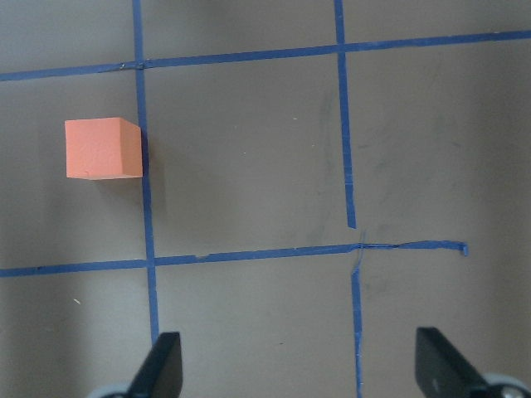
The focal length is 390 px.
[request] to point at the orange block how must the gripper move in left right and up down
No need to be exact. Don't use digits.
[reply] left: nineteen centimetres and up: nine centimetres
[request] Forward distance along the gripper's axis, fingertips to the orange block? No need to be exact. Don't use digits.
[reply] twenty-six centimetres
